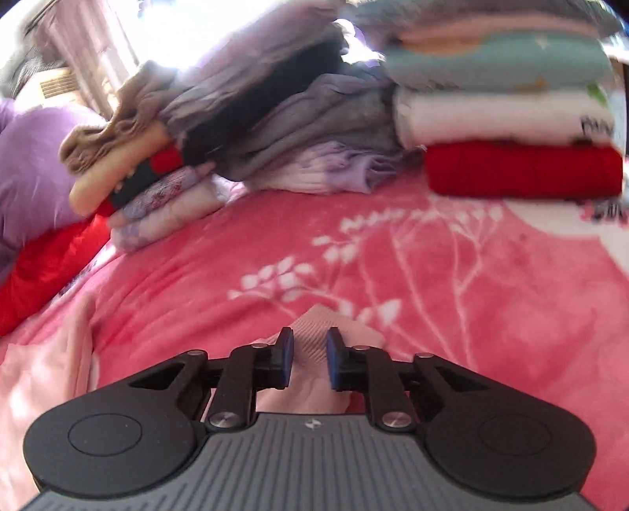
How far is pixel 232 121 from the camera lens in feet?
0.89

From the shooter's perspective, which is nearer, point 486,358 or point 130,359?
point 486,358

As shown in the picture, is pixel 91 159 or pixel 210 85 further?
pixel 91 159

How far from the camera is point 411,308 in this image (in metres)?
0.14

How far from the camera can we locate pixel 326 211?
254mm

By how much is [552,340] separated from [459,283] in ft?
0.20

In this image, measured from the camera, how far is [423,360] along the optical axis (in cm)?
8.4

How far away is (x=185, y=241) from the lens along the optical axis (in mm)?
321

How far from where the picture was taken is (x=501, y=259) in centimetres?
14.4

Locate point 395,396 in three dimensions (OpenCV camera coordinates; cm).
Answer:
(2.1, 3.2, 6.5)

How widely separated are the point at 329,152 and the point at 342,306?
15.5 cm

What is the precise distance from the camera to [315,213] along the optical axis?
0.848ft

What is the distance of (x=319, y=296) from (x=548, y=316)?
0.13 metres

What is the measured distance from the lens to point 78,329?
218 mm

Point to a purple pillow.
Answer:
(35, 165)

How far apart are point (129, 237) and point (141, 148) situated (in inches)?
5.38

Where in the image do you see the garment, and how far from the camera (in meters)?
[310,338], 0.126 meters

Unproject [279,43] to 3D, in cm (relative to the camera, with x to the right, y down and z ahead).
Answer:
(-2.9, -20.0, 20.6)

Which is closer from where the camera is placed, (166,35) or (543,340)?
(543,340)
